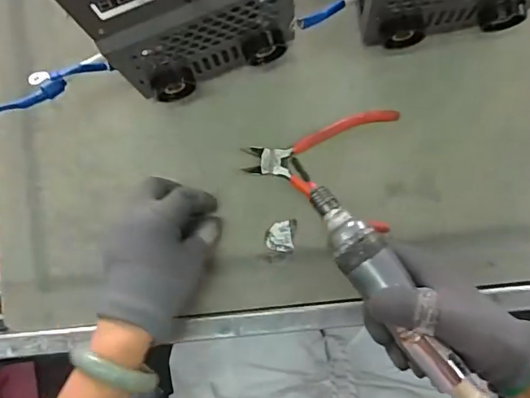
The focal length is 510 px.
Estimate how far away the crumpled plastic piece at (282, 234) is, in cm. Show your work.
Opposite edges: (283, 220), (283, 254)
Real span ≈ 3.3 cm
Span in the image = 254 - 220 = 34 px
Distance from the camera = focal length · real span / span in the image = 510 · 3.3 / 34 = 49.5 cm
